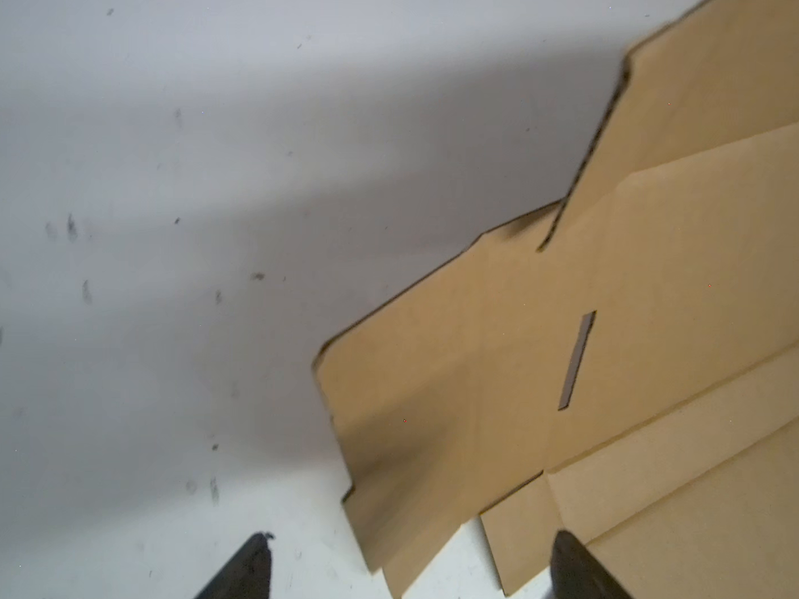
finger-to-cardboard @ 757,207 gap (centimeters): 15.5
